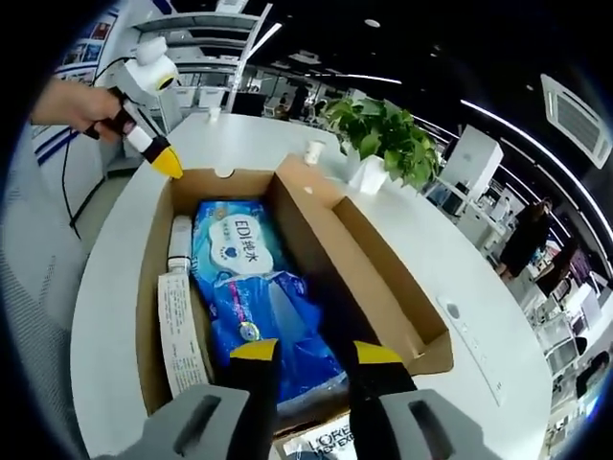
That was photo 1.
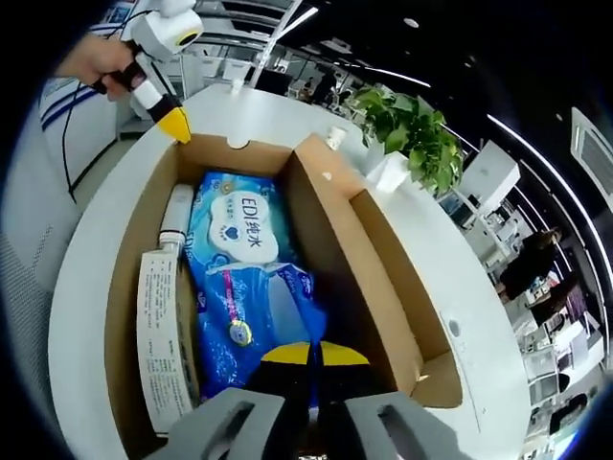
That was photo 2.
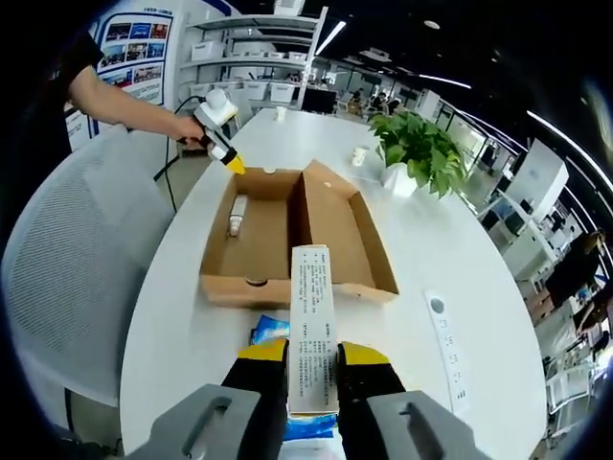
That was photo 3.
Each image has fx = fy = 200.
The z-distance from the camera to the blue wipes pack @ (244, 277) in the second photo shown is 5.5 inches.
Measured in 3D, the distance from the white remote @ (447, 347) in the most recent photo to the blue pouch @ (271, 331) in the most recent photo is 13.8 inches.
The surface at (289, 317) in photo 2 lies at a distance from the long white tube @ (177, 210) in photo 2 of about 6.3 inches.
